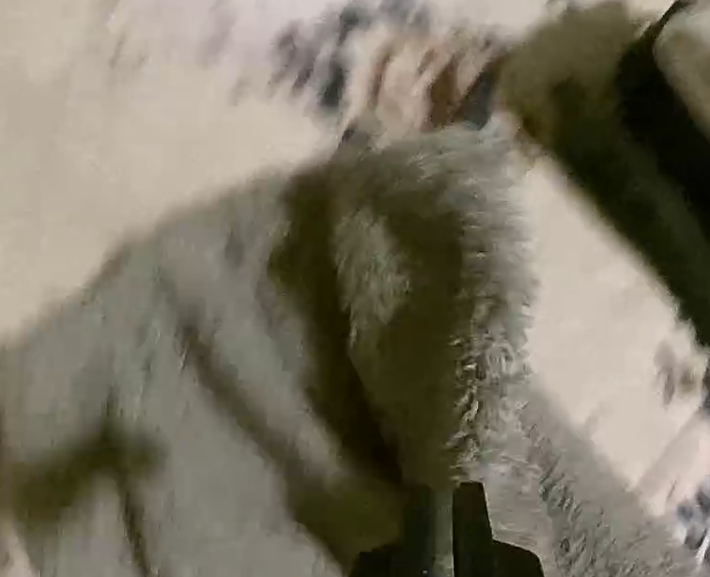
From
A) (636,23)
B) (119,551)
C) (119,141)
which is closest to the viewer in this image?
(119,551)

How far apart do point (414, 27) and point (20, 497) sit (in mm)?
408

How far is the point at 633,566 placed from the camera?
305mm

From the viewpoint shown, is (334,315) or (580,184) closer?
(334,315)

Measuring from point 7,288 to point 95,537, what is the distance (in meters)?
0.134

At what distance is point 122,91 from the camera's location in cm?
31.6

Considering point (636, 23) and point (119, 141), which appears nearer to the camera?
point (119, 141)

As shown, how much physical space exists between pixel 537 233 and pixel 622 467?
0.571 ft

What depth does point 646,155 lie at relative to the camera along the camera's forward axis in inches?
14.66

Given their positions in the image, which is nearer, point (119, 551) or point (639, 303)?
point (119, 551)

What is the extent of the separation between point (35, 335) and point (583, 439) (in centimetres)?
33.0

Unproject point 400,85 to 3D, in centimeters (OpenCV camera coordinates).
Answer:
(2.9, -14.5, 38.6)

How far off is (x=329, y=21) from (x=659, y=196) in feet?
0.907

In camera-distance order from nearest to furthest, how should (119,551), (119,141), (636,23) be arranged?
(119,551), (119,141), (636,23)

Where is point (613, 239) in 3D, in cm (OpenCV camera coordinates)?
(19.8, -4.2, 40.6)

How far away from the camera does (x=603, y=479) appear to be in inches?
12.94

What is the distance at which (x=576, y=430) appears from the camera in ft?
1.105

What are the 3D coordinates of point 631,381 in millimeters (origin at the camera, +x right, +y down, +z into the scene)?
(197, 64, 366)

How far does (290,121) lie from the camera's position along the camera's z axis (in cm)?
34.6

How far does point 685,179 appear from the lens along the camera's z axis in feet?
1.173

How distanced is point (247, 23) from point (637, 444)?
0.401 meters

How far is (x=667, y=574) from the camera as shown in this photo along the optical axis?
0.310 meters

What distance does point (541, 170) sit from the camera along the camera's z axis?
15.86 inches
